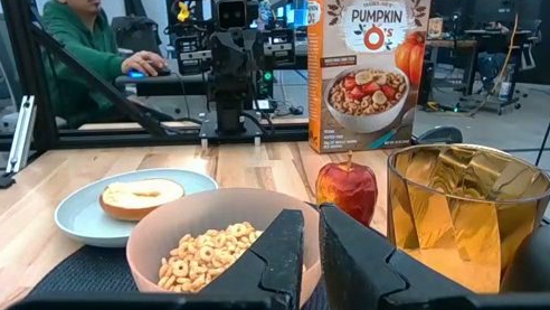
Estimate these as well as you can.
**depth of point [475, 217]
Use centimeters. Answer in JSON.**
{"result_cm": 18.2}

**how far apart point [183, 268] and point [315, 168]
Use centimeters. Answer in JSON.**
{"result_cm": 34.6}

**How far off is point [517, 232] from whoever took this picture? Use centimeters. Answer in JSON.**
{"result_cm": 18.3}

